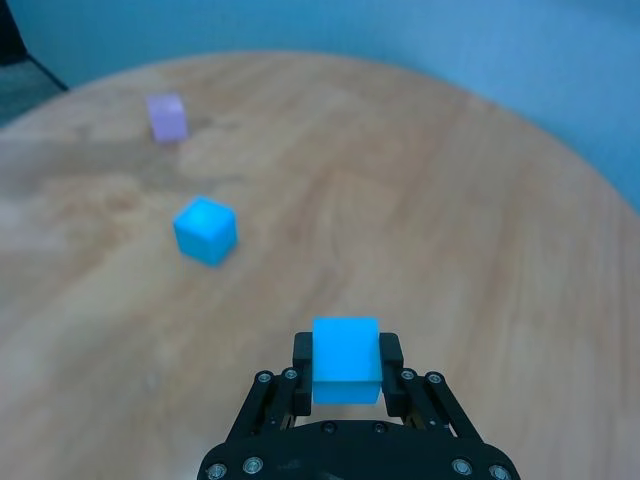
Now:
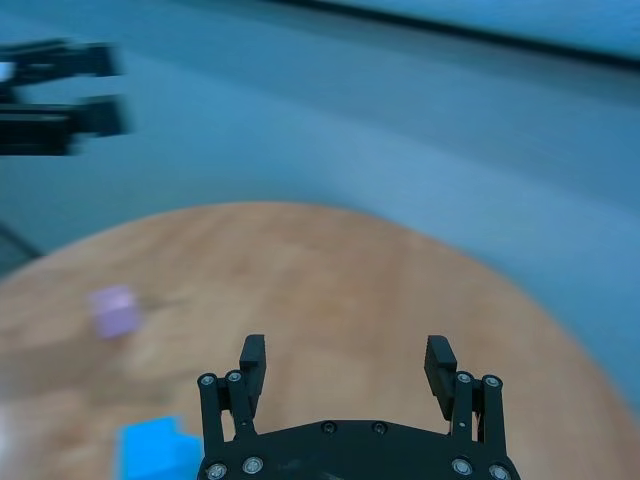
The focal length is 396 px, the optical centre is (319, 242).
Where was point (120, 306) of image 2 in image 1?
[173, 110]
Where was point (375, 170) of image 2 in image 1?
[443, 21]
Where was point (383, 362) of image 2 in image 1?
[418, 195]
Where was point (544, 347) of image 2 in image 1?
[594, 208]
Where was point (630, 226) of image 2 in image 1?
out of view
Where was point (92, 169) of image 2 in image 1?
[158, 35]
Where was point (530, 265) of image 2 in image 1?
[600, 135]
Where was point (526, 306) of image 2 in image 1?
[585, 172]
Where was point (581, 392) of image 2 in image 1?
[625, 249]
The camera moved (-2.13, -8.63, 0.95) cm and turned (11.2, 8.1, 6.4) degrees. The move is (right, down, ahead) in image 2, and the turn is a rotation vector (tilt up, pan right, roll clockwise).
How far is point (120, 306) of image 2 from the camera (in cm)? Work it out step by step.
Same point in image 1: (173, 110)
Lens distortion: small
Corrected for the turn = (173, 110) rotated by (-11.2, -8.1, -6.4) degrees = (103, 206)
Disparity in y = 206 - 306 = -100 px
Pixels from centre = 206 - 242 = -36 px
Depth = (focal length × move down - pixels from centre × move ahead) / disparity = (396 × (-8.63) - (-36) × 0.95) / (-100) = (-3417.48 - (-34.2)) / (-100) = -3383.28 / (-100) = 33.8 cm
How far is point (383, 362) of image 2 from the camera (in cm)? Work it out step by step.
Same point in image 1: (418, 195)
Lens distortion: small
Corrected for the turn = (418, 195) rotated by (-11.2, -8.1, -6.4) degrees = (358, 266)
Disparity in y = 266 - 362 = -96 px
Pixels from centre = 266 - 242 = 24 px
Depth = (focal length × move down - pixels from centre × move ahead) / disparity = (396 × (-8.63) - 24 × 0.95) / (-96) = (-3417.48 - 22.8) / (-96) = -3440.28 / (-96) = 35.8 cm
